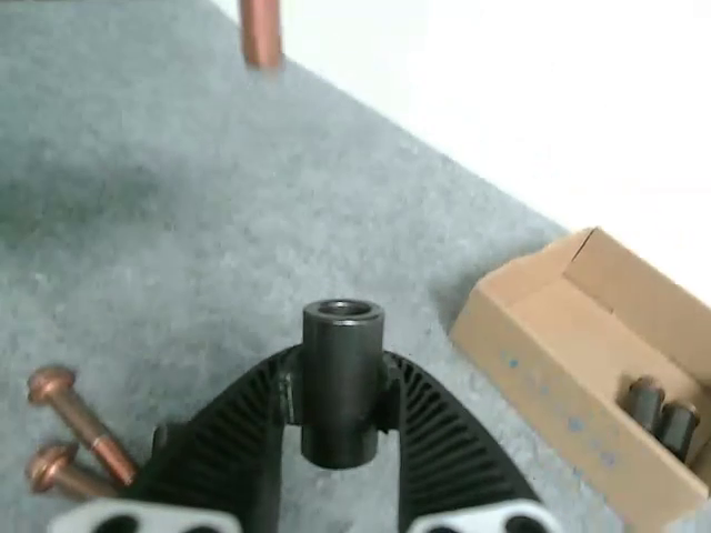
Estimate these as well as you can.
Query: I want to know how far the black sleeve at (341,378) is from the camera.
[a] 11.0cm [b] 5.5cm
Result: a
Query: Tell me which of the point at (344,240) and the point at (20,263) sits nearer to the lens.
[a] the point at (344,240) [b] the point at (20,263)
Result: b
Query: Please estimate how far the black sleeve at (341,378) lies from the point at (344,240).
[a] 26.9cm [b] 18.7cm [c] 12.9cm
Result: a
